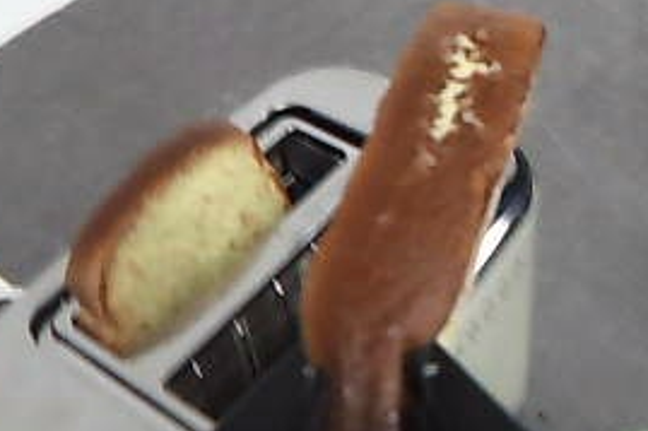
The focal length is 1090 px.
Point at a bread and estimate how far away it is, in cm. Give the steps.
Location: (201, 201)
Opposite edges: (80, 325), (257, 148)
Size in the image = √((257 - 80)² + (325 - 148)²) = 250 px
Physical size ≈ 10.3 cm
Distance = focal length · physical size / size in the image = 1090 · 10.3 / 250 = 44.9 cm
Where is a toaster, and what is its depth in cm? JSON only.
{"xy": [78, 424], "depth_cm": 41.3}
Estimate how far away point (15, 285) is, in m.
0.704
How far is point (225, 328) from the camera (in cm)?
44.7
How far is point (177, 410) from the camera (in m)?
0.411
